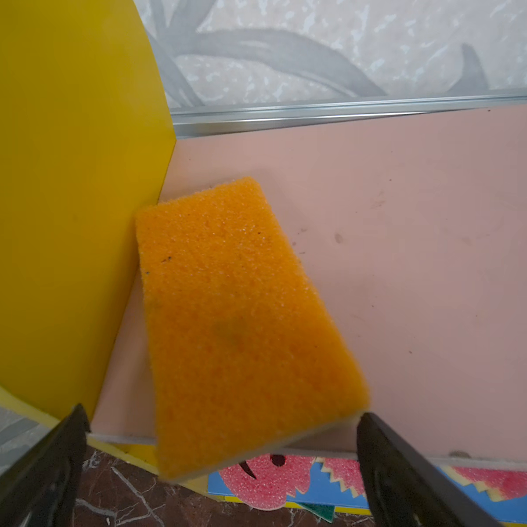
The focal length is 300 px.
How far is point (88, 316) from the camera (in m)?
0.117
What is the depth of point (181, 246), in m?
0.136
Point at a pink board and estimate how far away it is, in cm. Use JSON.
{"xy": [463, 273], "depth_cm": 13.1}
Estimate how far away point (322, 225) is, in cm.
16.0
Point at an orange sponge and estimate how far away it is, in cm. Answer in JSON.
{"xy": [239, 319], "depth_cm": 11.2}
